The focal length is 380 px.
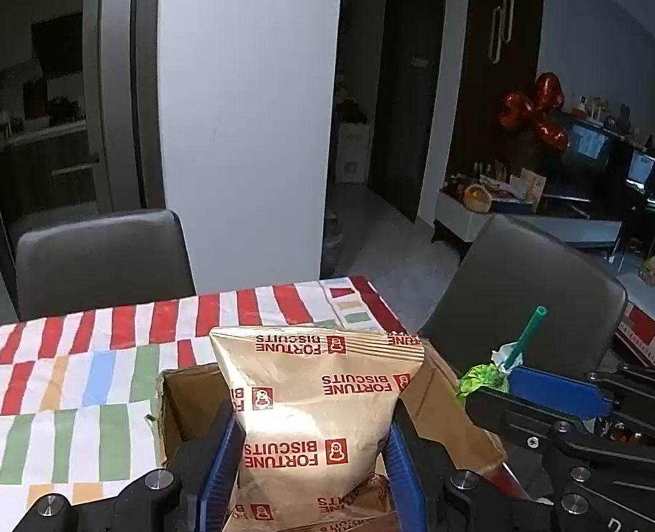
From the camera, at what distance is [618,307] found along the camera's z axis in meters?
0.545

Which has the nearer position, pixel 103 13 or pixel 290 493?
pixel 290 493

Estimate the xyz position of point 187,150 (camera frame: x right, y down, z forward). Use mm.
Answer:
(-469, -405, 1205)

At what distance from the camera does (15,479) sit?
0.911ft

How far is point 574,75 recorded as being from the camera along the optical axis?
2.283 meters

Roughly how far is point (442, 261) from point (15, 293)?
244.9 cm

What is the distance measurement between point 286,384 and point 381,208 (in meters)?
3.169

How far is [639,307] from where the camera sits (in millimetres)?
1428

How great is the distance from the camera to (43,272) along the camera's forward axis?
1.972ft

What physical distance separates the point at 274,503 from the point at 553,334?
0.722 m

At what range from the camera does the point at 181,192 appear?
1.274 m

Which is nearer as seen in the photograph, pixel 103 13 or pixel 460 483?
pixel 460 483

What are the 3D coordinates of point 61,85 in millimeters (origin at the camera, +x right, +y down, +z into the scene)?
(-2345, -1728, 2561)

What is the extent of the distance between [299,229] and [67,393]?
46.00 inches

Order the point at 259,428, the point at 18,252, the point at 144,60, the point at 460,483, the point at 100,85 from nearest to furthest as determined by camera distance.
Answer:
the point at 460,483
the point at 259,428
the point at 18,252
the point at 144,60
the point at 100,85

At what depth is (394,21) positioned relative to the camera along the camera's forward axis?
2843mm

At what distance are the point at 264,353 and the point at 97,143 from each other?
159.0 centimetres

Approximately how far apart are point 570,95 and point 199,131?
278.2 centimetres

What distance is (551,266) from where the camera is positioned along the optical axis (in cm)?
66.7

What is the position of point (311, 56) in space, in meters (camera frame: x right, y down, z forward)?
(-0.048, -0.729, 1.178)

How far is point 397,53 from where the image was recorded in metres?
2.941

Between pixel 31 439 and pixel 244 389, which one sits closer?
pixel 244 389

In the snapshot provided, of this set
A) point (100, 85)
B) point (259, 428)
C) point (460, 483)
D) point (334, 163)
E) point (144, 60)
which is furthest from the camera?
point (334, 163)
